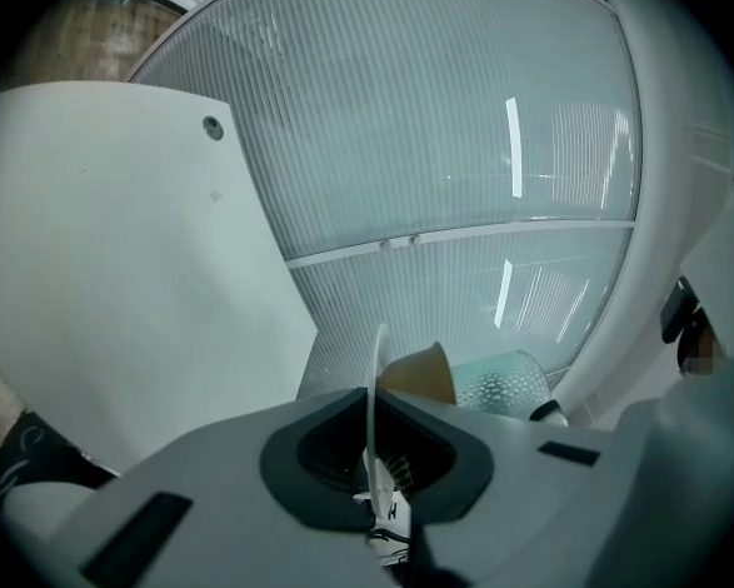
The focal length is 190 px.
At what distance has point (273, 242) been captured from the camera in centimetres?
52.5

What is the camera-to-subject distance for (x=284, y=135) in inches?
17.67

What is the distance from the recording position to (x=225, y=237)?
35.2 cm

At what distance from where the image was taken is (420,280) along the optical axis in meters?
0.698

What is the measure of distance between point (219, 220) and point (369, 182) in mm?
416

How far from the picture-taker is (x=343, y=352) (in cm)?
91.3

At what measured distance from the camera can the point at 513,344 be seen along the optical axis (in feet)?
2.854

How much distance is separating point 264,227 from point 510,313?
1.047 m

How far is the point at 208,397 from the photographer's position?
0.789 feet

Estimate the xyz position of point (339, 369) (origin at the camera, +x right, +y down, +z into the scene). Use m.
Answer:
(-0.153, 0.416, 0.985)

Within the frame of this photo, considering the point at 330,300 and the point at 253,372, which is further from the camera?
the point at 330,300

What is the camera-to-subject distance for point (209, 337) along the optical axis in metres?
0.285

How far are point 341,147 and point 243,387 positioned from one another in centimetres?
66.6

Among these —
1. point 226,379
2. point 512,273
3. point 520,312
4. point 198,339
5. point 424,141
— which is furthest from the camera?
point 520,312

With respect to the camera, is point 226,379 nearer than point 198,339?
No

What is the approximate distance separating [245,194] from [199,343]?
0.376 metres

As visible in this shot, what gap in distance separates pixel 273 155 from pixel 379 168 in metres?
0.330

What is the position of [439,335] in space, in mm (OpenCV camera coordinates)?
(343, 197, 844)

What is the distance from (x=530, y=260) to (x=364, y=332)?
0.775 meters

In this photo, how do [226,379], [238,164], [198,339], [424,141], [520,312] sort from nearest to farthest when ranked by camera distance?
[198,339]
[226,379]
[238,164]
[424,141]
[520,312]

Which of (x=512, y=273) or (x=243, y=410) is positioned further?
(x=512, y=273)

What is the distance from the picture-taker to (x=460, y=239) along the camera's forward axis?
0.608 m

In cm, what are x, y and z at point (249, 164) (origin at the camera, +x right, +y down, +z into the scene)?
(-37.5, -41.8, 48.5)
